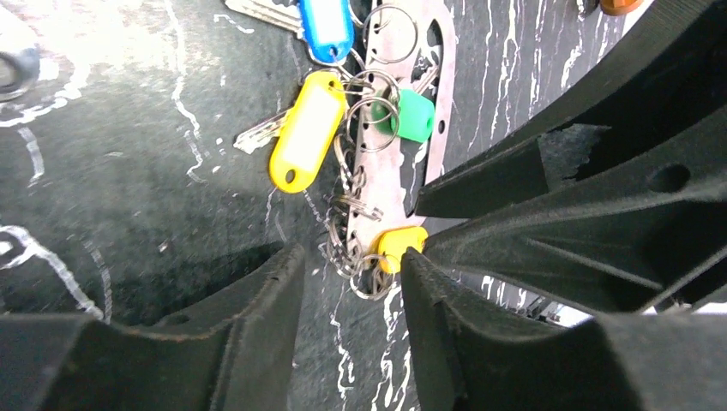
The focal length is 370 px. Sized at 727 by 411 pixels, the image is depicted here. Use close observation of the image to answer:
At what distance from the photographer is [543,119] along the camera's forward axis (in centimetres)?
14.1

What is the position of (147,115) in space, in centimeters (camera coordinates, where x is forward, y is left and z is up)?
(10.4, 5.9, 2.7)

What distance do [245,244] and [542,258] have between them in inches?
4.30

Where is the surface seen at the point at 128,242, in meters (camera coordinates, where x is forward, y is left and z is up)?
(0.106, 0.066, -0.010)

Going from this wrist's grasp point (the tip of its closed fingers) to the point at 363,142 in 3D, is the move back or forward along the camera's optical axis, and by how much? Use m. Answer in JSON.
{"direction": "forward", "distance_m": 0.020}

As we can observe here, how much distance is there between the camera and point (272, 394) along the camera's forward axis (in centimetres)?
9.8

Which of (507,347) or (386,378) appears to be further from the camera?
(386,378)

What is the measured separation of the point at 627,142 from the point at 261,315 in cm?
14.3

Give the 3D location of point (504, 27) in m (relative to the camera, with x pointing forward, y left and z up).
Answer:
(0.254, -0.102, 0.125)

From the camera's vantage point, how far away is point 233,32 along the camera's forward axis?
0.12m

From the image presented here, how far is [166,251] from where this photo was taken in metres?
0.12

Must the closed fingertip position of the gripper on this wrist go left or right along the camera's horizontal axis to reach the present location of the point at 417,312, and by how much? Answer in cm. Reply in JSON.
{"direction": "right", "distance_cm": 2.1}

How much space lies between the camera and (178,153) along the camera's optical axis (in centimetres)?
11.2

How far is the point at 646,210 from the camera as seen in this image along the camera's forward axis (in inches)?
4.58

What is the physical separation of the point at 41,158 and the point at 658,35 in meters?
0.18

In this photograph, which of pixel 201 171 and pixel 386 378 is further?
pixel 386 378

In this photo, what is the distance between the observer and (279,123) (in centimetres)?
13.5

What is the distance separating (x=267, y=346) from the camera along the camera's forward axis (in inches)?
3.59

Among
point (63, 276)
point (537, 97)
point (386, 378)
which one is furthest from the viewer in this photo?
point (537, 97)

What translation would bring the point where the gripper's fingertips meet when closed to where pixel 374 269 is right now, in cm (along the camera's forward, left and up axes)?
(4.6, -1.2, -1.4)

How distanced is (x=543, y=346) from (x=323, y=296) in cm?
13.8

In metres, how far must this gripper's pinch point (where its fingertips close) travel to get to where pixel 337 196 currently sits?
0.03

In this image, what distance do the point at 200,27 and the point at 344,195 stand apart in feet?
0.28

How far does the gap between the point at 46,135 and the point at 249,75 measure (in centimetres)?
5.9

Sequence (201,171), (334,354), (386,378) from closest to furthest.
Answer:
(201,171), (334,354), (386,378)

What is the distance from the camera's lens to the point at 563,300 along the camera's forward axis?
0.14 meters
